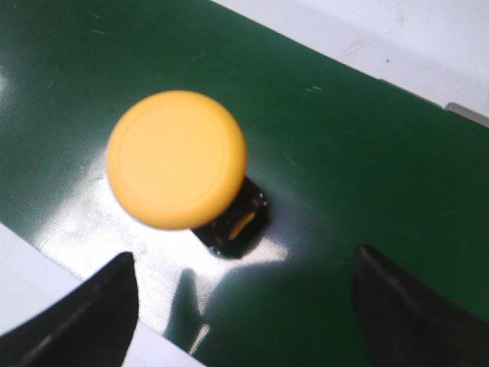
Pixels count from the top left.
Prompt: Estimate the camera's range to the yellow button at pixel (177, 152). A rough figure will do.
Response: Around 4 inches

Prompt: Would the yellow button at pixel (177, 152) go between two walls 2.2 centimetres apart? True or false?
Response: False

